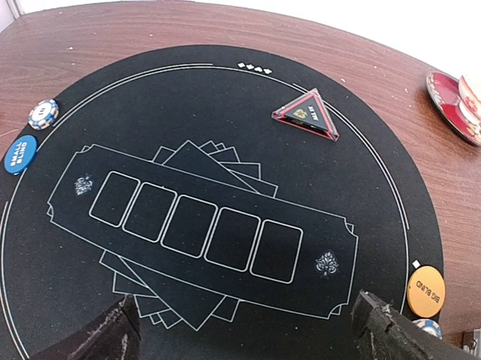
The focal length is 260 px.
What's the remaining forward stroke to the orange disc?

~58 mm

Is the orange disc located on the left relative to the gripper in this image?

No

